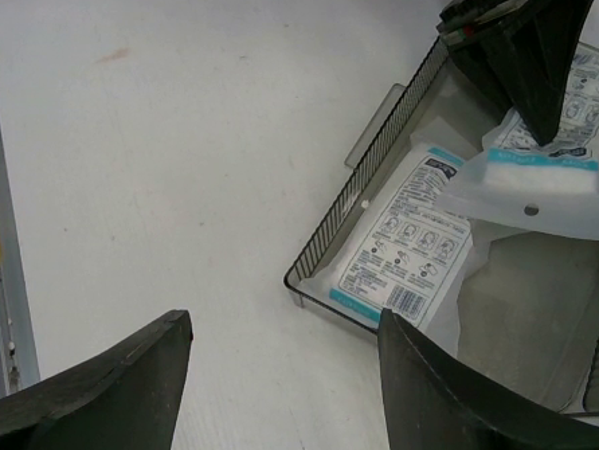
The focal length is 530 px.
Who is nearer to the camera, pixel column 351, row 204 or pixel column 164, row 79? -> pixel column 351, row 204
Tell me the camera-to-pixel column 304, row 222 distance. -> 374 millimeters
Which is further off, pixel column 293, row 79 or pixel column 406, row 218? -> pixel column 293, row 79
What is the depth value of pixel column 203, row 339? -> 349 millimeters
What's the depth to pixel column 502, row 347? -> 330 millimeters
